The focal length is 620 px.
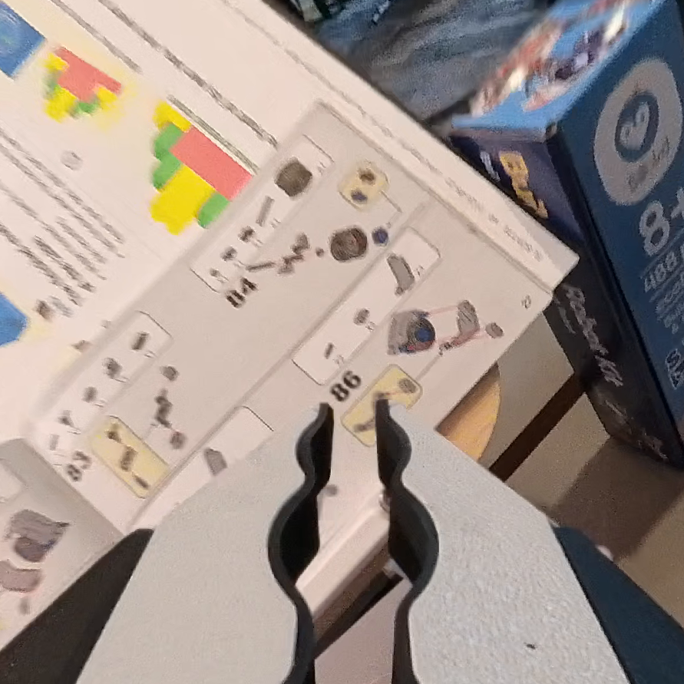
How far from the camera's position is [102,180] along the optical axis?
11.19 inches

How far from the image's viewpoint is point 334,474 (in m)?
0.232

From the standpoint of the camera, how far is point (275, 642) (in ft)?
0.228

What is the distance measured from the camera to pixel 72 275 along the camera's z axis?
27.3 cm

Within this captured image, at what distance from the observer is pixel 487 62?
3.116 meters

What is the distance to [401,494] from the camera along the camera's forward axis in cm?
10.0

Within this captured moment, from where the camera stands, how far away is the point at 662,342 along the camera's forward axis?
289mm

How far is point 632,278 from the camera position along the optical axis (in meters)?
0.267
